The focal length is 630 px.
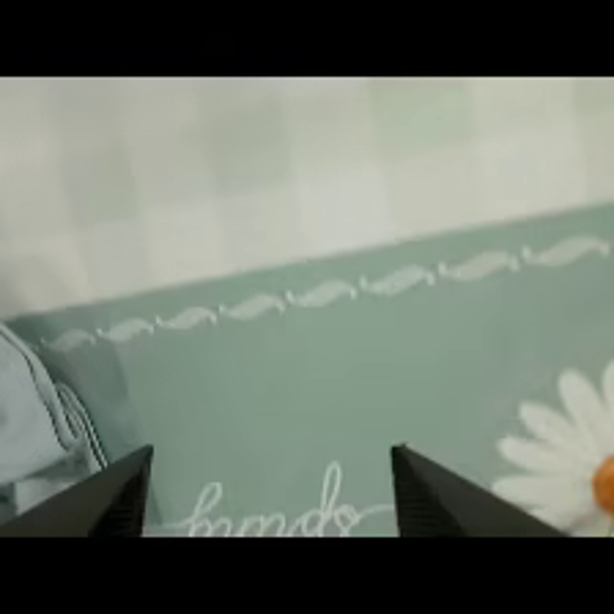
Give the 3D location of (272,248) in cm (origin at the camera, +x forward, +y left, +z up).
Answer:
(32.9, -0.3, 4.9)

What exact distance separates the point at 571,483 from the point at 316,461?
12.7 centimetres

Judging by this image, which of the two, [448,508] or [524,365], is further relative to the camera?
[524,365]

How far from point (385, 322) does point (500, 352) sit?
0.06 m

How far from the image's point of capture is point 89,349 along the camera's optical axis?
0.37 metres

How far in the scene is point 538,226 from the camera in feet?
0.96

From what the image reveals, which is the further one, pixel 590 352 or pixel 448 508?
pixel 590 352

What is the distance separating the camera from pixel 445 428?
0.32 meters

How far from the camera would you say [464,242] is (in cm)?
30.2

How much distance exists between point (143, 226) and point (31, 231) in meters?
0.07

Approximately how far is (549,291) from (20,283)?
0.29 metres

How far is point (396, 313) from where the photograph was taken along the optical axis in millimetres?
319

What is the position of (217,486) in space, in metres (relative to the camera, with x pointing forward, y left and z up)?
(0.364, 0.028, -0.084)

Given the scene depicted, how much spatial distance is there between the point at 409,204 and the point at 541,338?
0.09 meters

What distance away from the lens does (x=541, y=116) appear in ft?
0.94

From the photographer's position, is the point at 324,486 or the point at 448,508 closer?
the point at 448,508

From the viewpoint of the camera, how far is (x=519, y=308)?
0.30m

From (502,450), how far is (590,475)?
0.04 meters

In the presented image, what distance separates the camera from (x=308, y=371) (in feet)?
1.10

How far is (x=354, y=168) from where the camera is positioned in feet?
1.02

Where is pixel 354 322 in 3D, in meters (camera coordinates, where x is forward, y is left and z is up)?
(0.325, -0.046, 0.010)
